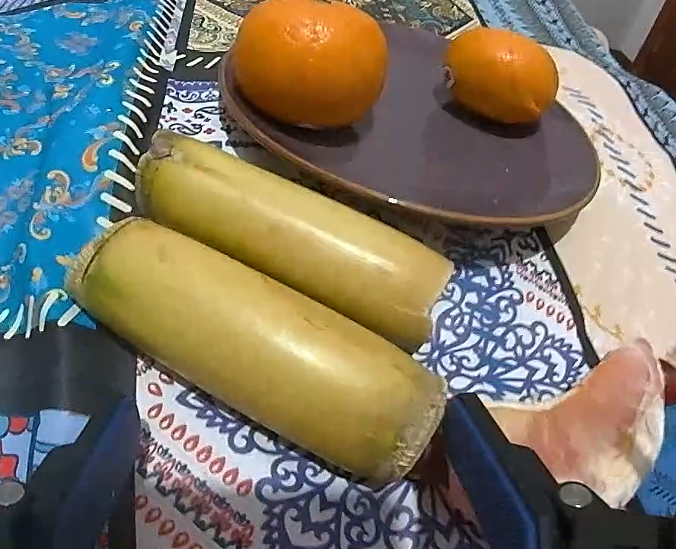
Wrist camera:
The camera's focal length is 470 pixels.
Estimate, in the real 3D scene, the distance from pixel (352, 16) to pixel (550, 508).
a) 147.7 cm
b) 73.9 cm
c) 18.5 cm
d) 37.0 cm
c)
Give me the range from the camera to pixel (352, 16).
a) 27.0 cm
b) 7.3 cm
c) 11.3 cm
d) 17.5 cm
d)
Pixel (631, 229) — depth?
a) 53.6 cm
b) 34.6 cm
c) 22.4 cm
c)
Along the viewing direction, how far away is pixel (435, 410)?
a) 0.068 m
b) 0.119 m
b)
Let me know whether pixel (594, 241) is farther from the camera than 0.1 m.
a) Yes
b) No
a)
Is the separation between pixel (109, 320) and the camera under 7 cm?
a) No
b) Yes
a)
